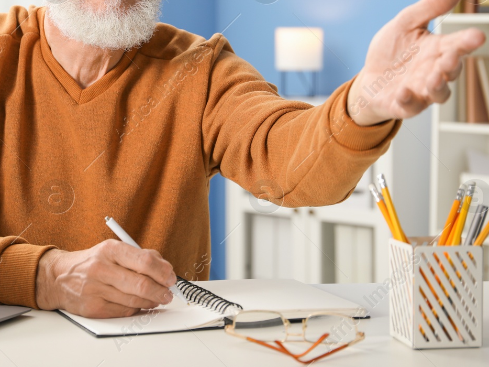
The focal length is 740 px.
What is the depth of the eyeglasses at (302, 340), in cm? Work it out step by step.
Opposite edges: (225, 330), (364, 335)
Actual span across the view ≈ 16.3 cm
Span in the image = √((364 − 225)² + (335 − 330)²) = 139 px
Depth = focal length × actual span / span in the image = 740 × 16.3 / 139 = 86.8 cm
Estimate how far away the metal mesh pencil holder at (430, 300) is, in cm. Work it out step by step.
Opposite edges: (434, 245), (434, 347)
Actual span across the view ≈ 11.4 cm
Span in the image = 347 − 245 = 102 px
Depth = focal length × actual span / span in the image = 740 × 11.4 / 102 = 82.7 cm
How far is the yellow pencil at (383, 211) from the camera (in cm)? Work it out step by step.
Opposite edges: (371, 184), (399, 240)
Actual span across the view ≈ 7.7 cm
Span in the image = √((399 − 371)² + (240 − 184)²) = 63 px
Depth = focal length × actual span / span in the image = 740 × 7.7 / 63 = 90.4 cm
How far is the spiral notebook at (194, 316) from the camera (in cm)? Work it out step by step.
Opposite edges: (67, 318), (338, 296)
Actual span across the view ≈ 34.4 cm
Span in the image = √((338 − 67)² + (318 − 296)²) = 272 px
Depth = focal length × actual span / span in the image = 740 × 34.4 / 272 = 93.6 cm
